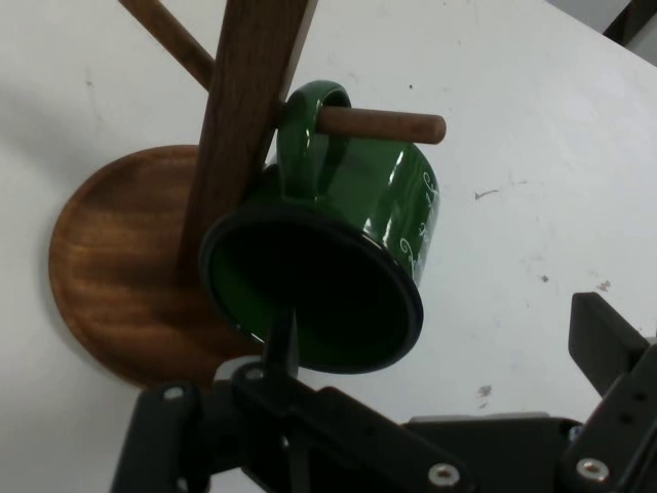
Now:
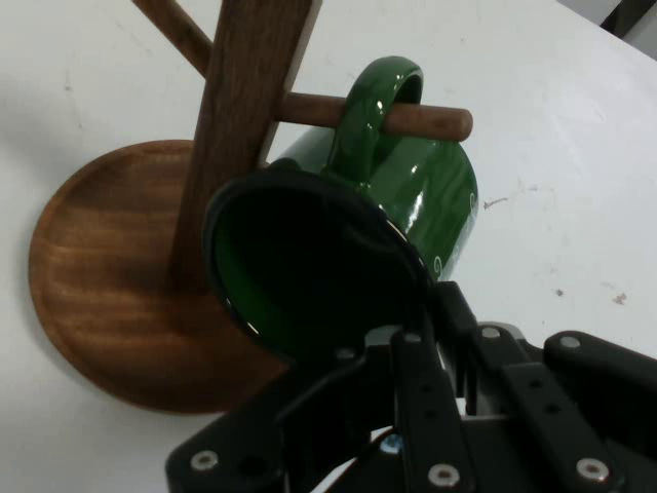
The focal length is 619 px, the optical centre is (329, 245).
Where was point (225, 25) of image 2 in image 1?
[225, 45]
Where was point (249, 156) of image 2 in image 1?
[249, 161]
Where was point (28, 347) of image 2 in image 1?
[49, 338]
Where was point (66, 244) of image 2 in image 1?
[82, 243]
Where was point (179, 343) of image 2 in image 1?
[187, 333]
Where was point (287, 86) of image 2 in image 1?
[282, 97]
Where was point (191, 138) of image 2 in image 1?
[197, 144]
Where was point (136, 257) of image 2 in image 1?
[147, 254]
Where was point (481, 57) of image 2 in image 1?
[475, 58]
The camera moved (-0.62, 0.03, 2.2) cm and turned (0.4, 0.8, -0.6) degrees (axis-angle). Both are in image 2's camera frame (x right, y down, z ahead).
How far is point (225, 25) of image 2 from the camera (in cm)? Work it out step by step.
In image 1: (225, 45)
Lens distortion: small
Corrected for the turn = (225, 45) rotated by (-0.4, -0.8, 0.6) degrees = (218, 48)
Disparity in y = 48 − 25 = 23 px
Pixels from centre = 48 − 245 = -197 px
Depth = (focal length × move down − pixels from centre × move ahead) ÷ disparity = (619 × 0.03 − (-197) × 2.2) ÷ 23 = (18.57 − (-433.4)) ÷ 23 = 451.97 ÷ 23 = 19.7 cm
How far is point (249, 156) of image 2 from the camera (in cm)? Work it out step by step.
In image 1: (249, 161)
Lens distortion: small
Corrected for the turn = (249, 161) rotated by (-0.4, -0.8, 0.6) degrees = (241, 164)
Disparity in x = 241 − 249 = -8 px, too small to triangulate
Depth ≈ 23.1 cm
